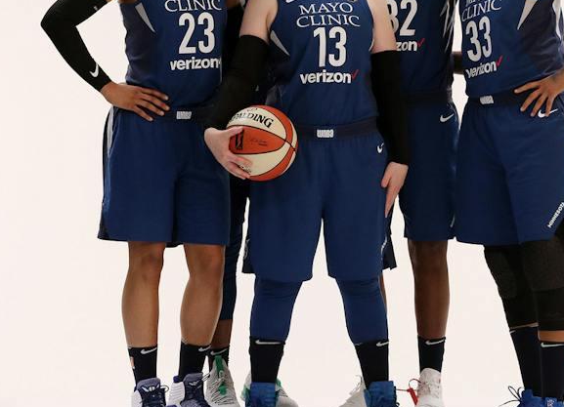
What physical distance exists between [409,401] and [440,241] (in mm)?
713

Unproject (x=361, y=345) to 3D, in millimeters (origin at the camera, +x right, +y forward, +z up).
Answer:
(204, 3286, -367)

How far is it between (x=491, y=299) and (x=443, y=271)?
129cm

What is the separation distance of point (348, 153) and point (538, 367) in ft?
2.50

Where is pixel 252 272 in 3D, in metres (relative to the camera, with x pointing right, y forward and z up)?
(-0.08, 3.19, -0.18)

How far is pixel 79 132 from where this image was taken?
15.7ft

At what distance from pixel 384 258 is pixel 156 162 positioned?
0.69 meters

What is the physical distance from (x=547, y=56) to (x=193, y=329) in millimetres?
1164

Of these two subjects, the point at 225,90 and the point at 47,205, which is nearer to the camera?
the point at 225,90

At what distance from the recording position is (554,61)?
3.19m

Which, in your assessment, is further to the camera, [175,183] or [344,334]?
[344,334]

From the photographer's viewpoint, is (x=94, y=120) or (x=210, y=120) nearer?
(x=210, y=120)

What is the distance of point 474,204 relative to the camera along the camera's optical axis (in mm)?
3223

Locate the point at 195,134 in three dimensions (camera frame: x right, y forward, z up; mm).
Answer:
(-227, 3249, 181)

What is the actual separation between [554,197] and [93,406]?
1.57m

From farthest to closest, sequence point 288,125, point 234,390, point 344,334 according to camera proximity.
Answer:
point 344,334 → point 234,390 → point 288,125

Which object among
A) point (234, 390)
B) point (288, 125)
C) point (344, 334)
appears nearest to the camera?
point (288, 125)

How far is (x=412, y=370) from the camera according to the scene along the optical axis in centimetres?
432

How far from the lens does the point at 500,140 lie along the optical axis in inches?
124

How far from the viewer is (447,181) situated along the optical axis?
3.38 m

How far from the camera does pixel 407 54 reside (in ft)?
11.1

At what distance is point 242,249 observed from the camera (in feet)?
13.1

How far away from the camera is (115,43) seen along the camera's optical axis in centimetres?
487
